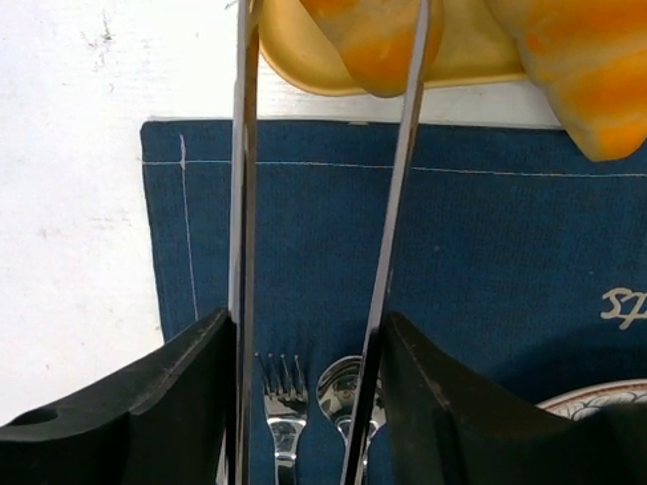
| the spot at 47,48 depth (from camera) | 9.3in |
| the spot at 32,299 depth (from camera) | 11.0in |
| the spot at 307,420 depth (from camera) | 11.1in |
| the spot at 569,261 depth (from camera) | 9.4in |
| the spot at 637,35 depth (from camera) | 6.5in |
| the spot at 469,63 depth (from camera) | 8.4in |
